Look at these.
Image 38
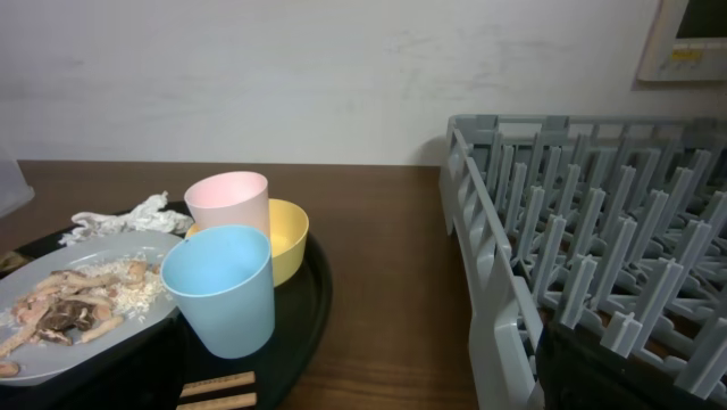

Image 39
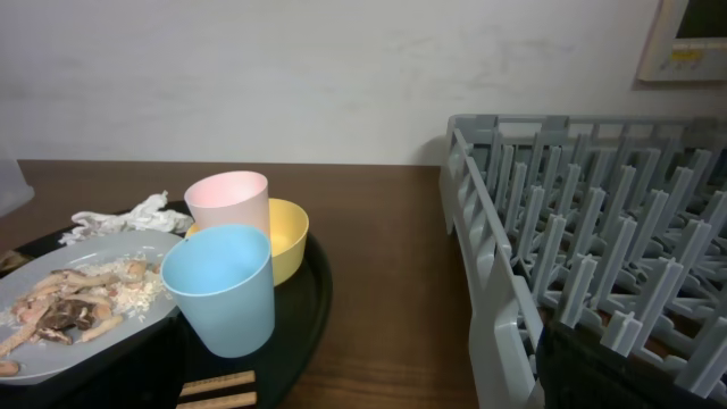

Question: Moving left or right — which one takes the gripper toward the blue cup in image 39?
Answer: left

